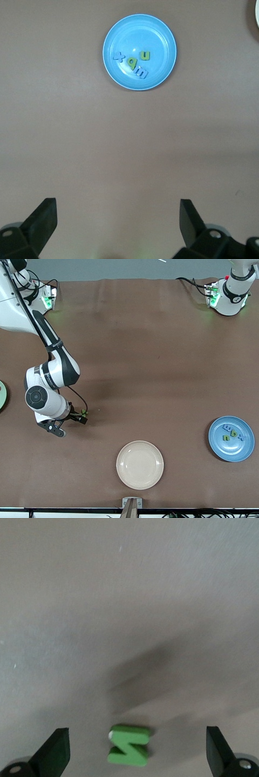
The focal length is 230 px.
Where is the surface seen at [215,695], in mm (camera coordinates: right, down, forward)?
(65, 36, 169)

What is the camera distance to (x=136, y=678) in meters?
0.176

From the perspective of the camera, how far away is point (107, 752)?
195mm

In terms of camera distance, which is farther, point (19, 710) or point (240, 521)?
point (19, 710)

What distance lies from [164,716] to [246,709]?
63 mm

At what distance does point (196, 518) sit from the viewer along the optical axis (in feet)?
0.473

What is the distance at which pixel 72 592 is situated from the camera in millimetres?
168

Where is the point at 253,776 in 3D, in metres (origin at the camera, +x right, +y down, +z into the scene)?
(0.052, 0.054, 0.091)

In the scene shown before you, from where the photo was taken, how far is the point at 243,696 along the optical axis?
0.546 ft

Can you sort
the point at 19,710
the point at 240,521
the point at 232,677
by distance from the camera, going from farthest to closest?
the point at 19,710, the point at 232,677, the point at 240,521

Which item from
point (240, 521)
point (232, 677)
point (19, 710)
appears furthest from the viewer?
point (19, 710)

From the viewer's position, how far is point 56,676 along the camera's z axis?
7.29 inches

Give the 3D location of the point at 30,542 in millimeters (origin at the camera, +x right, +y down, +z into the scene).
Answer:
(-67, -71, 164)

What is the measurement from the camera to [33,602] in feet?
0.571

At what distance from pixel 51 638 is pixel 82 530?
0.079 meters

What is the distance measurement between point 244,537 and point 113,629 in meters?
0.107

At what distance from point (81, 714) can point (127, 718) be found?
37 millimetres

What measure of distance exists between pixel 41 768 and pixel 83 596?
10.8 cm

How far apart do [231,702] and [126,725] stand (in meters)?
0.084

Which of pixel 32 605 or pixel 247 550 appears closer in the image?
pixel 247 550

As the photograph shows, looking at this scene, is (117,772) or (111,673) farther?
(117,772)

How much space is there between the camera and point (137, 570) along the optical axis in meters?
0.158

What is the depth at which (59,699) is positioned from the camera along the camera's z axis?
0.621 feet
